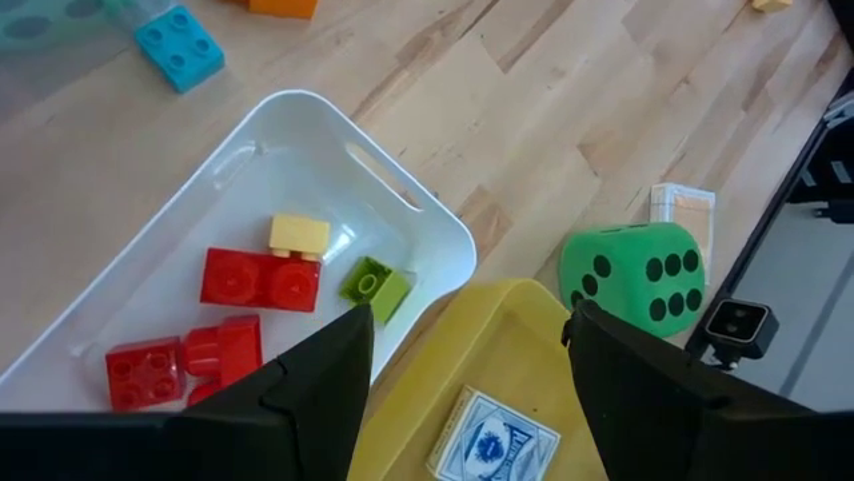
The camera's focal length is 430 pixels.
After a vertical cut through the gripper's center, which piece, right or left, should I keep to hold on to the blue block at (174, 39)?
[a] right
[b] left
Answer: [b]
Is a small rightward camera yaw a good way to centre the small red square block at (250, 279)?
[a] yes
[b] no
Answer: [b]
